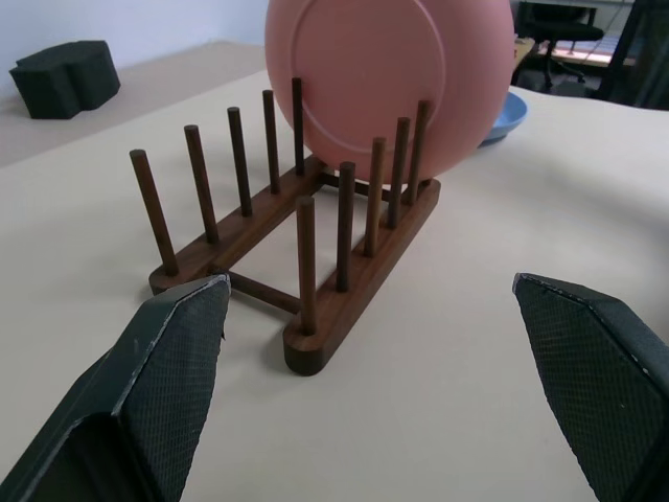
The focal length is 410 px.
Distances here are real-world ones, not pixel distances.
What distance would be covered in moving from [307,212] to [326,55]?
17.7 centimetres

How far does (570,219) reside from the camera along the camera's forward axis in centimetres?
33.7

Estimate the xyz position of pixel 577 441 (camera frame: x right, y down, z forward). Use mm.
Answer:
(45, 35, 78)

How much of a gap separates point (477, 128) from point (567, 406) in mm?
241

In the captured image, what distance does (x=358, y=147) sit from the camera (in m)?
0.328

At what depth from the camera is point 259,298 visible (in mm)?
249

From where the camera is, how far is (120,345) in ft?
0.219

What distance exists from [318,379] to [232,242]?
0.115 metres

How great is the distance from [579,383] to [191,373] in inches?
2.83

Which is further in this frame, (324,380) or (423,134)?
(423,134)

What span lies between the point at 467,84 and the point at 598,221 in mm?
167

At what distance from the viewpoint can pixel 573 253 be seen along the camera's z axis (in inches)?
11.82

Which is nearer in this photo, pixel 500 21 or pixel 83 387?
pixel 83 387

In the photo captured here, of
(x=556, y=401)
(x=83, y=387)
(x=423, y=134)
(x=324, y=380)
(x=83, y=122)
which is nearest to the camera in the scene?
(x=83, y=387)

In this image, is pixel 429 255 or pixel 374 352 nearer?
pixel 374 352

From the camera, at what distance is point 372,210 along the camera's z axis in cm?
24.6

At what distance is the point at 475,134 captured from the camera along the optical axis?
291 millimetres

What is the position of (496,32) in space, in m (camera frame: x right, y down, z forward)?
(0.096, -0.132, 0.249)

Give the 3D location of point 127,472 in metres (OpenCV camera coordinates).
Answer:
(-0.030, 0.032, 0.060)

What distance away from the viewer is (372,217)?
0.816 feet

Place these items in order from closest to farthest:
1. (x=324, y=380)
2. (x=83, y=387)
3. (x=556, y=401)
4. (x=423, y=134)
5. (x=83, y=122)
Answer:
(x=83, y=387) < (x=556, y=401) < (x=324, y=380) < (x=423, y=134) < (x=83, y=122)

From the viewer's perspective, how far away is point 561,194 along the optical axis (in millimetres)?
370

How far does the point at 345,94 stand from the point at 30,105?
405 mm
